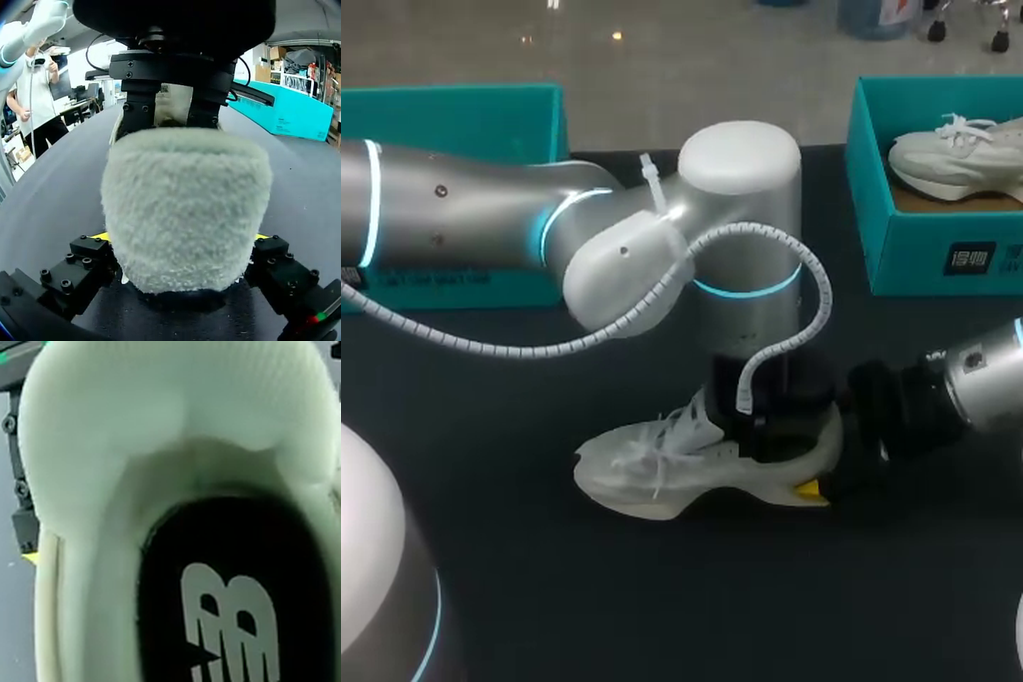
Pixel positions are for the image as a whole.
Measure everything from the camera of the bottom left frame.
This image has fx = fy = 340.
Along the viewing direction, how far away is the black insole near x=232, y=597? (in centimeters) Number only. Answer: 9.6
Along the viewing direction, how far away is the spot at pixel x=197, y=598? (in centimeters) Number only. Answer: 10.1
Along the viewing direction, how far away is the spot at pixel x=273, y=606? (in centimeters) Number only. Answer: 9.1
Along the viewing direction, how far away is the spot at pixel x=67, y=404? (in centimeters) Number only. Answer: 5.9
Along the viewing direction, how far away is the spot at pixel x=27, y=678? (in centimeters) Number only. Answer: 14.0
